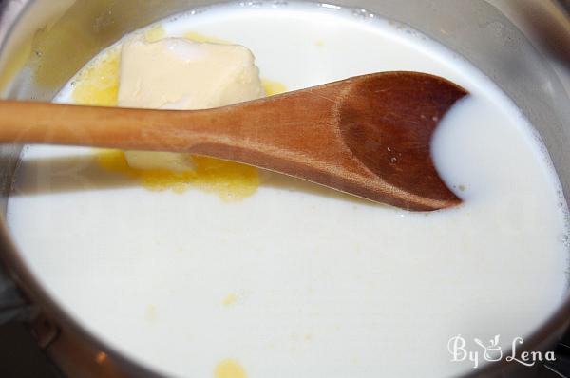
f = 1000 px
Prompt: What does the block of butter measure across in cm?
Response: 5.2 cm.

